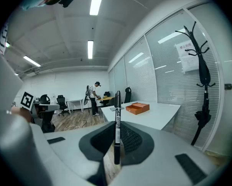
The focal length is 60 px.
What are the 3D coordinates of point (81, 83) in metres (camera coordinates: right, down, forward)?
(-2.362, -0.630, 3.564)

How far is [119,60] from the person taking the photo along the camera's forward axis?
7.558 ft

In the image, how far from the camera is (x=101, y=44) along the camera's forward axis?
258.3 cm

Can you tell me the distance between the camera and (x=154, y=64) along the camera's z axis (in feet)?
3.17

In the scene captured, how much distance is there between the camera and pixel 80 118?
90.69 inches

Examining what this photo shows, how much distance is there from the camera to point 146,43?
1.01m

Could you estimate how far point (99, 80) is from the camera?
3939mm

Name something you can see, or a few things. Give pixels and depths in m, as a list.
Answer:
- slim black pen [116, 125]: 0.104 m

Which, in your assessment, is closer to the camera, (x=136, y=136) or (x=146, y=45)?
(x=136, y=136)

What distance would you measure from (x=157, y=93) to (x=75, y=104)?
4338mm

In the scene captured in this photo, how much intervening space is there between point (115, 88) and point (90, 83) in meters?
1.99

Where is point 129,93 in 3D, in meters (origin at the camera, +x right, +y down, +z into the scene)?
(0.374, 0.006, 1.583)

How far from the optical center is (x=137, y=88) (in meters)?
1.56

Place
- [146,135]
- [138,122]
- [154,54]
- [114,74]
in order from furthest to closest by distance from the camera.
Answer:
[114,74] > [154,54] > [138,122] > [146,135]

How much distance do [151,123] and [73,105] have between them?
14.277 ft

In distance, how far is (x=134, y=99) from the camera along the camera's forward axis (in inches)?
66.95

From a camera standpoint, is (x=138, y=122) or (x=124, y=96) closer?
(x=138, y=122)

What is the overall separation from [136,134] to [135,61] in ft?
5.78
